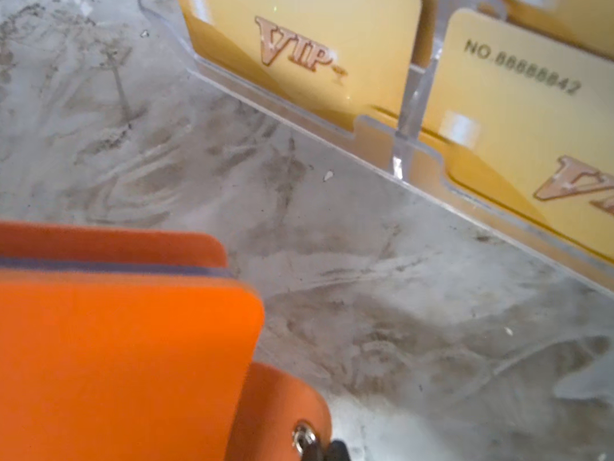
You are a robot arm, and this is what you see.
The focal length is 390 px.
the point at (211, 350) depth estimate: 62 millimeters
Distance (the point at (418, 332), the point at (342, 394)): 33 millimeters
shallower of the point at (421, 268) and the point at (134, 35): the point at (421, 268)
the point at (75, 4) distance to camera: 187 millimeters
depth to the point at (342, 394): 130 millimeters
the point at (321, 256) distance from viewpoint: 137 millimeters
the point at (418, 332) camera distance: 124 millimeters
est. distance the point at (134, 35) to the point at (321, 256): 124 millimeters
